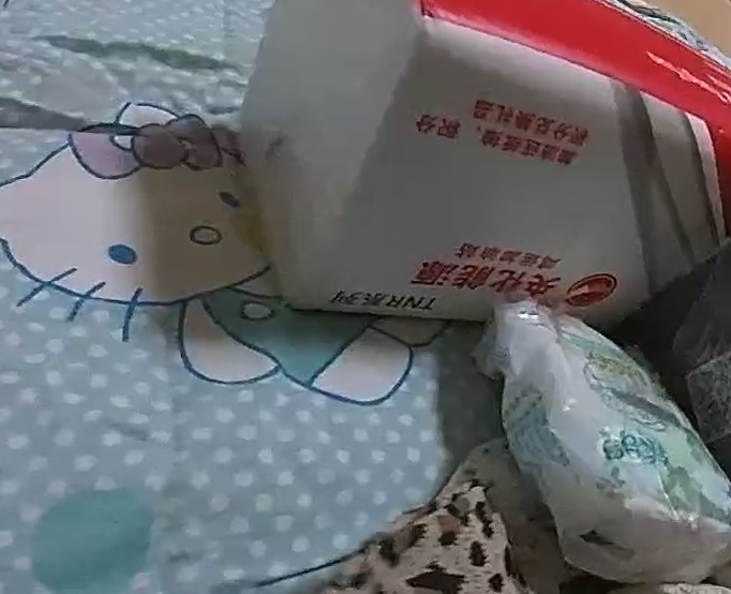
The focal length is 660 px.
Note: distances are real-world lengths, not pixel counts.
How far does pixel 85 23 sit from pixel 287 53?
0.274 ft

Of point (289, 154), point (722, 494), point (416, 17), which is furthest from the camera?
point (289, 154)

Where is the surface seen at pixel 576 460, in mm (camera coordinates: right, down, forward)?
(41, 29, 120)

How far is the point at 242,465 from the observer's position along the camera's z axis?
0.414 ft

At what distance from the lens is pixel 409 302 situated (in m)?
0.16

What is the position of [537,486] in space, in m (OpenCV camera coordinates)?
(0.036, 0.037, 0.127)

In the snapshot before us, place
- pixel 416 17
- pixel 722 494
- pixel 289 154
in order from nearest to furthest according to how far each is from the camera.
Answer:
pixel 416 17 < pixel 722 494 < pixel 289 154

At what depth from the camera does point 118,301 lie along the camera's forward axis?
0.452 ft

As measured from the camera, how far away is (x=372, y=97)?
11.9 cm

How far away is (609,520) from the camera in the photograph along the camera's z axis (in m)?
0.11

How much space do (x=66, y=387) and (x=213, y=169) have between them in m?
0.08

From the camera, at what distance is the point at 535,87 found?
11.8cm

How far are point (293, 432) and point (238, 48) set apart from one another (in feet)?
0.46

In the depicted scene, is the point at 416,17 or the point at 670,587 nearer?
the point at 416,17

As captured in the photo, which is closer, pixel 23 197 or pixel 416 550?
pixel 416 550

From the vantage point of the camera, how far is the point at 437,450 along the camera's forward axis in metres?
0.15

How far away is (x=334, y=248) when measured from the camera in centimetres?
14.1

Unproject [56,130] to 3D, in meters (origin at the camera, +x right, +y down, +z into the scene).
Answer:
(-0.079, -0.050, 0.161)

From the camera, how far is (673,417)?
14.5cm

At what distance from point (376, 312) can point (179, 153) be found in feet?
0.23

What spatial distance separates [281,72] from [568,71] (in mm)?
72

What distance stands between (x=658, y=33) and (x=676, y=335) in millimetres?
88
